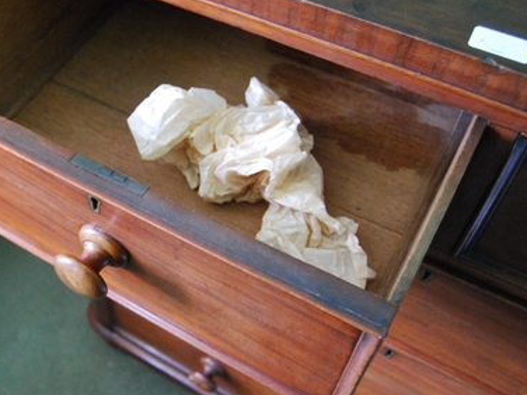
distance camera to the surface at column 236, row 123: 95.5 cm
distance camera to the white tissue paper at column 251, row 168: 90.8 cm
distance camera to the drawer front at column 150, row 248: 84.1 cm
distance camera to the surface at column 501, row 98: 80.0 cm
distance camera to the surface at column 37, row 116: 100.8 cm
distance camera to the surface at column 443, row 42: 79.7 cm
